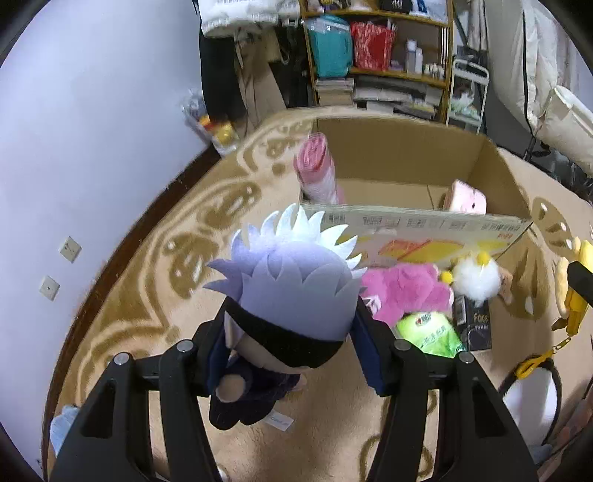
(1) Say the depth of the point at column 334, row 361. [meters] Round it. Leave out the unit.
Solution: 0.20
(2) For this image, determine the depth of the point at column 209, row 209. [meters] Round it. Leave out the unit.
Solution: 0.35
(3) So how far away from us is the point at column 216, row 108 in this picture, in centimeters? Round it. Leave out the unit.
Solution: 92
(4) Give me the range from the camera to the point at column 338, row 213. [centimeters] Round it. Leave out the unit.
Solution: 17
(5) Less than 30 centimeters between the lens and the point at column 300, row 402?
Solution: yes
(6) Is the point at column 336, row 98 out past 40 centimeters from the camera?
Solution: yes
